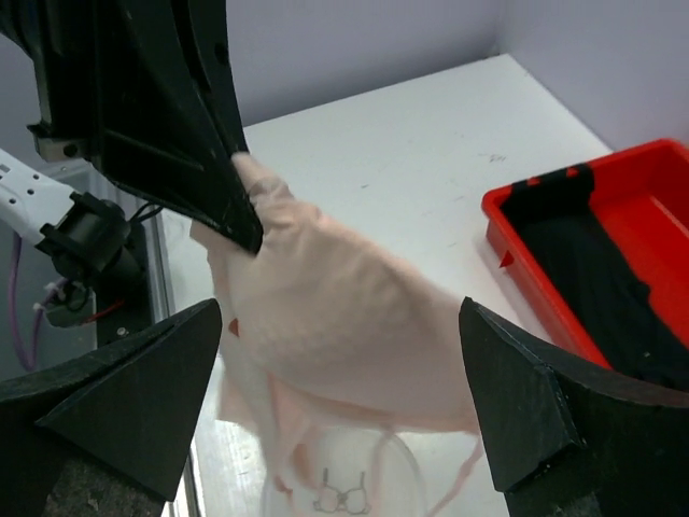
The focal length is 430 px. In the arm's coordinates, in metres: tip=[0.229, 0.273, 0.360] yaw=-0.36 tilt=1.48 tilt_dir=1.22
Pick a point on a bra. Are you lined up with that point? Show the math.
Bra: pixel (356, 312)
Going straight down, the gripper lands at: (344, 343)
Gap right in the image ≈ 0.005 m
Gap up in the image ≈ 0.007 m
Image right, in the arm's axes = (cos(yaw), sin(yaw)) = (cos(-0.36), sin(-0.36)) = (0.936, -0.352)
Image up, in the arm's axes = (-sin(yaw), cos(yaw)) = (0.352, 0.936)
Move = gap right × image right + gap up × image up = 0.005 × (0.936, -0.352) + 0.007 × (0.352, 0.936) = (0.007, 0.005) m
New position = tip + move = (0.229, 0.273) + (0.007, 0.005) = (0.236, 0.278) m
Length of the move = √(0.007² + 0.005²) = 0.009 m
Lined up (within 0.02 m)? 0.009 < 0.02, so yes
